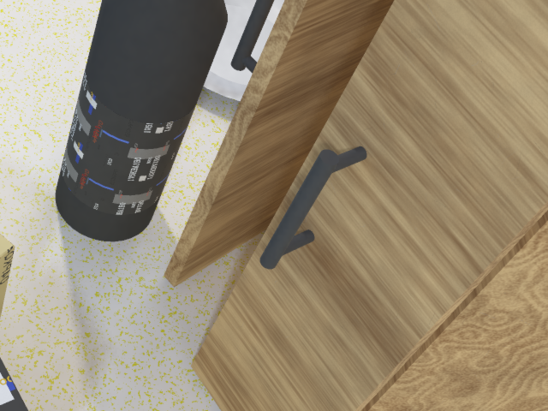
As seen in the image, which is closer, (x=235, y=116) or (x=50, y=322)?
(x=235, y=116)

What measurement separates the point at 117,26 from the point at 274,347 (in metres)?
0.243

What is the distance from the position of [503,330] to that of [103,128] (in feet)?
1.088

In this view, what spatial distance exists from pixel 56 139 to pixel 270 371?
0.324m

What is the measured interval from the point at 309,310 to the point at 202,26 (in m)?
0.204

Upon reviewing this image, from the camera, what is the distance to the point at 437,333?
20.53 inches

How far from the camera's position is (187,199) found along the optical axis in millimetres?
842

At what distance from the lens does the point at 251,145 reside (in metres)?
0.653

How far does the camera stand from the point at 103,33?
2.076 ft

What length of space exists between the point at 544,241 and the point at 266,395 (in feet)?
0.913

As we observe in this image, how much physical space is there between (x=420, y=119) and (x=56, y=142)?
46.1cm

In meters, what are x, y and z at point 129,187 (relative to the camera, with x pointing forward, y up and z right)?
(0.729, 0.014, -0.115)

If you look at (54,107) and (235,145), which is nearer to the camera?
(235,145)

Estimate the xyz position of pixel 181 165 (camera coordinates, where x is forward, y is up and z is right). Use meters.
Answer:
(0.864, 0.038, -0.088)

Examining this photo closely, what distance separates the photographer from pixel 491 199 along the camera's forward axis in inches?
17.37

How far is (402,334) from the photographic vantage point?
0.524 m

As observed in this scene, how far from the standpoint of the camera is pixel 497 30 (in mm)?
408

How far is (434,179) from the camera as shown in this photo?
1.528 ft

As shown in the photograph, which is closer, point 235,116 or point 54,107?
point 235,116

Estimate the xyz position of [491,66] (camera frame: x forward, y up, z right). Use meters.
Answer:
(0.416, 0.063, 0.099)

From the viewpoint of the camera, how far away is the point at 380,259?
1.698 ft

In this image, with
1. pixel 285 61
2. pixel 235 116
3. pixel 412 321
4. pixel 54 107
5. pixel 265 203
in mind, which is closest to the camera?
pixel 412 321

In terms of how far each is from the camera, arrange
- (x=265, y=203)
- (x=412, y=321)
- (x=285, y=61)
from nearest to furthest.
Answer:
1. (x=412, y=321)
2. (x=285, y=61)
3. (x=265, y=203)
